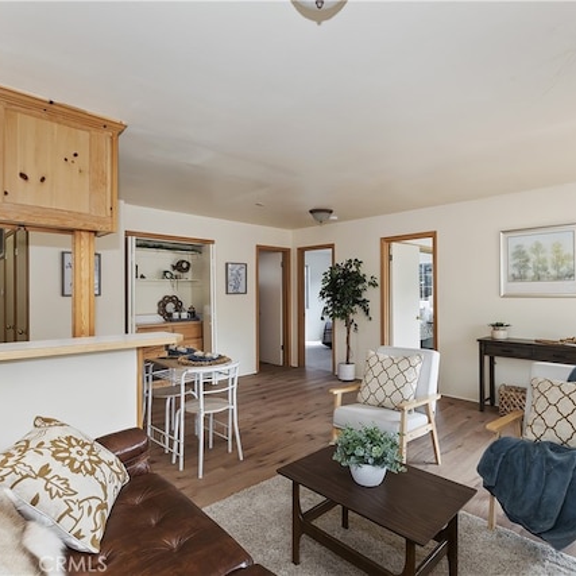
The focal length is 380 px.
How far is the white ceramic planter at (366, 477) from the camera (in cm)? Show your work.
Edge pixels: (349, 469), (386, 473)
Real size: about 17.5 cm
Size in pixels = sqrt((386 - 349)^2 + (473 - 469)^2) = 37 px
Depth = focal length * real size / size in pixels = 380 * 17.5 / 37 = 179.7 cm
